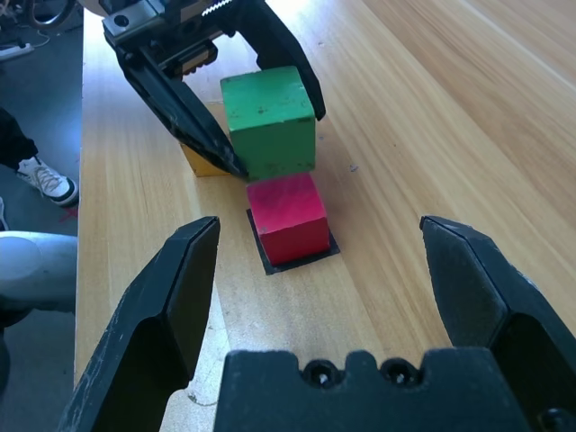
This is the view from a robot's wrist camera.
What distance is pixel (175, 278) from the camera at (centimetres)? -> 8.6 cm.
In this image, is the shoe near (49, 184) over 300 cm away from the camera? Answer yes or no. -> No.
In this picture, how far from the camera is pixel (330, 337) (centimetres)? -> 20.1 cm.
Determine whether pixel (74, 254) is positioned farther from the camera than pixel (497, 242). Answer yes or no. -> Yes.
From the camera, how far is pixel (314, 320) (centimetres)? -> 20.7 cm.
